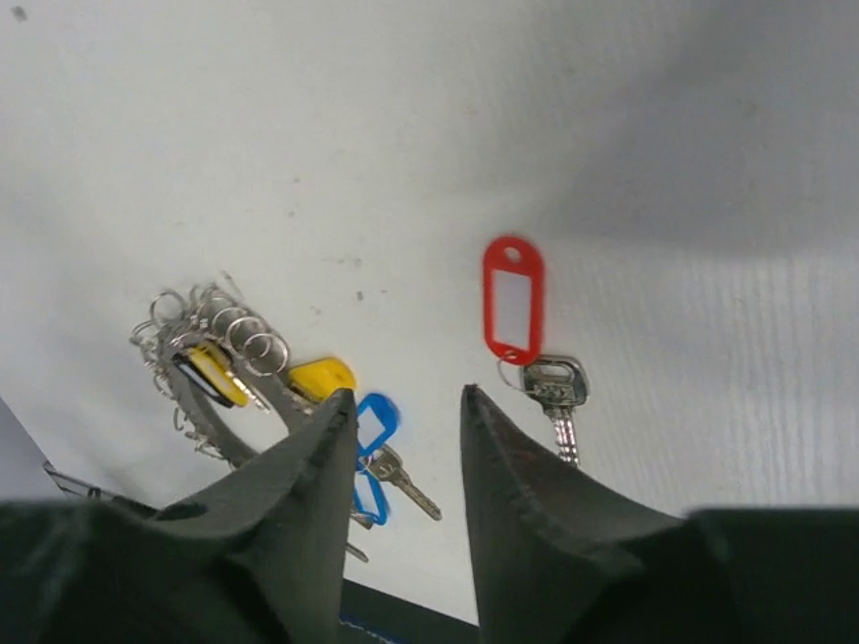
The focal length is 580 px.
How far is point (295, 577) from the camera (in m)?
0.075
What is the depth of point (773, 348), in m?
0.155
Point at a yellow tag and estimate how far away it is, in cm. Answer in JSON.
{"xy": [322, 376], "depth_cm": 28.2}
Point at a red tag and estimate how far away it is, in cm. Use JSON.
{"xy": [513, 269], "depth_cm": 18.9}
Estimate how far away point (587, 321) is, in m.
0.183
